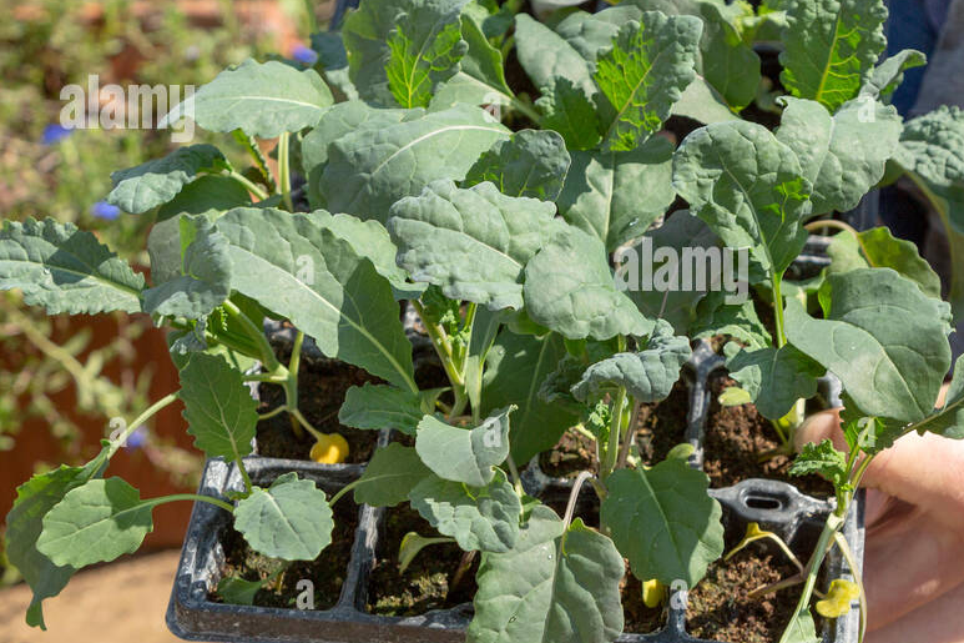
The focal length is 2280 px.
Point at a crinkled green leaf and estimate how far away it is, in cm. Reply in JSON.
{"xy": [318, 287], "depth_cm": 73.9}
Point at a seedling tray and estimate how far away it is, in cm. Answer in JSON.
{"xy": [439, 637], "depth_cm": 75.3}
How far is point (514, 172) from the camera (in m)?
0.74
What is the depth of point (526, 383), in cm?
77.2
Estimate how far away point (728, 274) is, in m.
0.76
